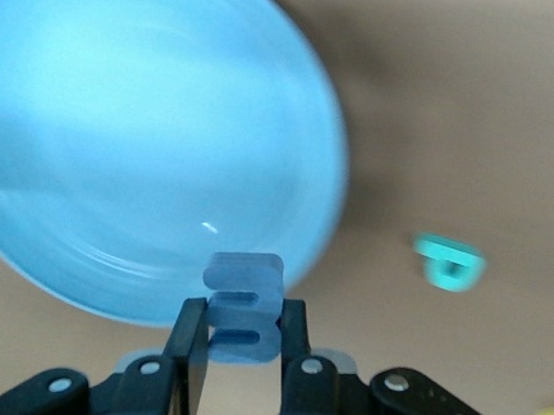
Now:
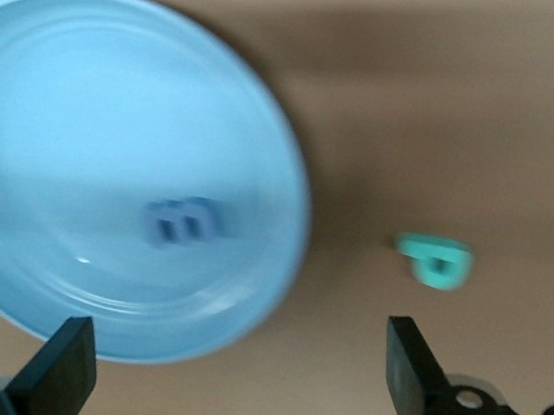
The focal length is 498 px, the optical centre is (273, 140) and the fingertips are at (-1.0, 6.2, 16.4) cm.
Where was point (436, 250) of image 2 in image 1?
[452, 253]
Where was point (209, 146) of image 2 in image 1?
[250, 124]
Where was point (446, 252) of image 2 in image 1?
[461, 256]
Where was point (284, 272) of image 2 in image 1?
[304, 256]
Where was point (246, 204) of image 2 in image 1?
[275, 185]
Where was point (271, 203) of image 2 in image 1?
[303, 188]
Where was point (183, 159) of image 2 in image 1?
[221, 133]
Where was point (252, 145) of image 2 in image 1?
[295, 129]
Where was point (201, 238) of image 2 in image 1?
[225, 213]
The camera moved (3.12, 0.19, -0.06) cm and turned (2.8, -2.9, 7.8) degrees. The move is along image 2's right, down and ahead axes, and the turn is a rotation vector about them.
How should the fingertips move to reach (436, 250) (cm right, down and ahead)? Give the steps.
Match in image 1: (452, 253)
Lens distortion: small
With the camera's turn undone = (452, 253) rotated by (-2.8, 2.9, -7.8) degrees = (499, 253)
Parallax in x = 499 - 436 = 63 px
Pixels from centre = 499 - 273 = 226 px
Depth = (focal length * move right - pixels from centre * move ahead) / parallax = (498 * 3.12 - 226 * (-0.06)) / 63 = (1553.76 - (-13.56)) / 63 = 1567.32 / 63 = 24.9 cm
Right of the camera = (x - centre x) * depth / focal length = (436 - 273) * 24.9 / 498 = 8.2 cm
Down from the camera = (y - centre y) * depth / focal length = (250 - 140) * 24.9 / 498 = 5.5 cm
From the fingertips = (right, down, depth) - fingertips = (8.2, 5.5, 24.9) - (-1.0, 6.2, 16.4) = (9.2, -0.7, 8.5) cm
If I closed now, would that point be between the fingertips? no
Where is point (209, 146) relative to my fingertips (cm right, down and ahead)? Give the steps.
Match in image 1: (250, 124)
Lens distortion: small
With the camera's turn undone = (250, 124) rotated by (-2.8, 2.9, -7.8) degrees = (275, 150)
Parallax in x = 275 - 209 = 66 px
Pixels from centre = 275 - 273 = 2 px
Depth = (focal length * move right - pixels from centre * move ahead) / parallax = (498 * 3.12 - 2 * (-0.06)) / 66 = (1553.76 - (-0.12)) / 66 = 1553.88 / 66 = 23.5 cm
Right of the camera = (x - centre x) * depth / focal length = (209 - 273) * 23.5 / 498 = -3.0 cm
Down from the camera = (y - centre y) * depth / focal length = (146 - 140) * 23.5 / 498 = 0.3 cm
From the fingertips = (right, down, depth) - fingertips = (-3.0, 0.3, 23.5) - (-1.0, 6.2, 16.4) = (-2.0, -5.9, 7.1) cm
If I closed now, would that point be between the fingertips? no
